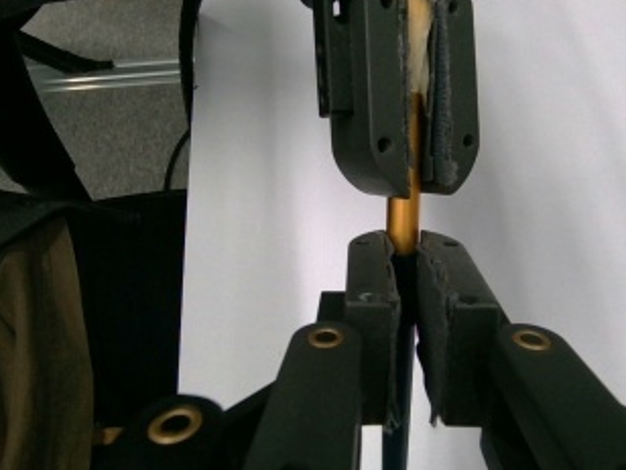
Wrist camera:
Question: I'm wondering how far point (x=291, y=13) is from the dark handle at (x=395, y=438). (in millimeters) Return JSON.
Answer: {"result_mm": 289}

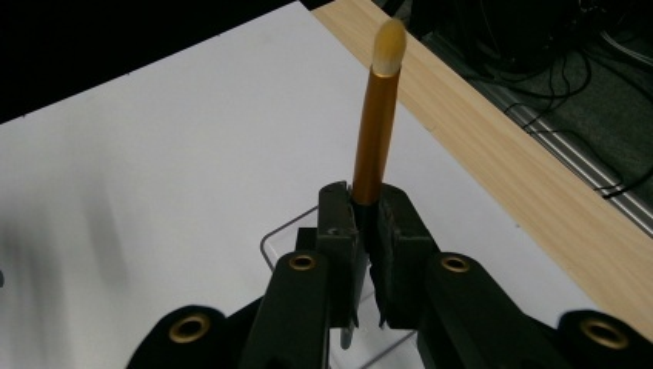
Question: I'm wondering how far point (x=549, y=229) is from the brush at (x=375, y=131). (in millimeters) Return JSON.
Answer: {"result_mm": 298}

